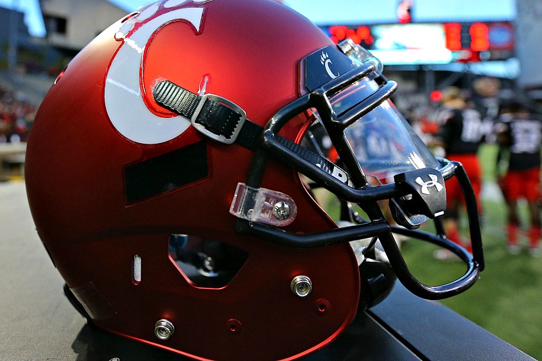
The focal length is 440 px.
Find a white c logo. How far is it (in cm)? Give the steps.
Position in the image: (131, 74)
Edge pixels: (127, 137), (168, 0)
Span in pixels = √((168 − 127)² + (137 − 0)²) = 143 px
Real span ≈ 11.4 cm
Distance from the camera = focal length × real span / span in pixels = 440 × 11.4 / 143 = 35.1 cm
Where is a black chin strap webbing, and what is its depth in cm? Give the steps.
Position in the image: (210, 114)
Edge pixels: (155, 87), (260, 140)
Span in pixels = √((260 − 155)² + (140 − 87)²) = 118 px
Real span ≈ 8.7 cm
Distance from the camera = focal length × real span / span in pixels = 440 × 8.7 / 118 = 32.4 cm
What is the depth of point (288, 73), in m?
0.344
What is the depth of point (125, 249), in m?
0.359
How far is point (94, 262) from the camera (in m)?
0.367
